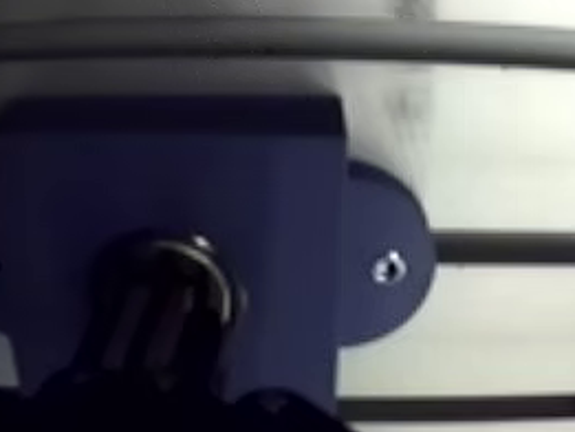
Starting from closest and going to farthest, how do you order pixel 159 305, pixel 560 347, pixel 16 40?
pixel 159 305 < pixel 16 40 < pixel 560 347

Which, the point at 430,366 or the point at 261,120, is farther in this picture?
the point at 430,366

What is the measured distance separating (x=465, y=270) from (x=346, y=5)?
0.071 meters

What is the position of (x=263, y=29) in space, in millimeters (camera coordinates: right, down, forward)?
(-5, -41, 182)

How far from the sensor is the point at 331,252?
174mm

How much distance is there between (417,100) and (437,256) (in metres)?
0.042

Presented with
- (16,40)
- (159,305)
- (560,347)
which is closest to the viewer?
(159,305)

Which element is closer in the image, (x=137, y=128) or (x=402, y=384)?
(x=137, y=128)

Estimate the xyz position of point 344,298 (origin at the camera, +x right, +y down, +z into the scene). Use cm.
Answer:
(1.3, 1.9, 19.5)

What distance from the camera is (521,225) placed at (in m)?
0.196

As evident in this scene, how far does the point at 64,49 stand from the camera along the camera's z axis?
18.4cm

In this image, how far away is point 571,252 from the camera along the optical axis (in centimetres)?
20.4

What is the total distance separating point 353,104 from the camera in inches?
7.26

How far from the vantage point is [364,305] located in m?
0.195

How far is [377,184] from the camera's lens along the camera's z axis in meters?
0.185

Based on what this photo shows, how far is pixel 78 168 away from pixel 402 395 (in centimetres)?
11.2

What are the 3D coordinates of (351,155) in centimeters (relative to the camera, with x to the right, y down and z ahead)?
(1.4, -1.4, 19.0)

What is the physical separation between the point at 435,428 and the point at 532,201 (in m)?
0.072

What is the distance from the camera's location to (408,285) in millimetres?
193

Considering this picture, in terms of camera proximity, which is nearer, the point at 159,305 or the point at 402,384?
the point at 159,305

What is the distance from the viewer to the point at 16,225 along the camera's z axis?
0.564 feet

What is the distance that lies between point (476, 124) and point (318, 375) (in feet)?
0.219

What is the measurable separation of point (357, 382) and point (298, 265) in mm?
55
